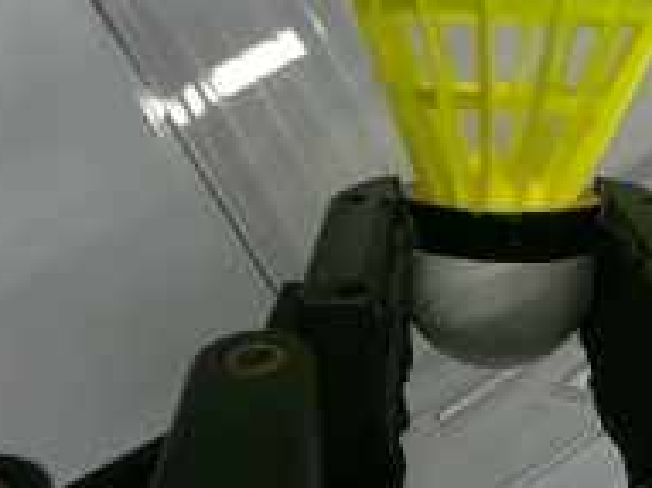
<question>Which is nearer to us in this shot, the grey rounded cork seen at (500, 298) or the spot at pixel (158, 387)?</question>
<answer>The grey rounded cork seen at (500, 298).</answer>
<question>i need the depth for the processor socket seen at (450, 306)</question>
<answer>Not found.</answer>
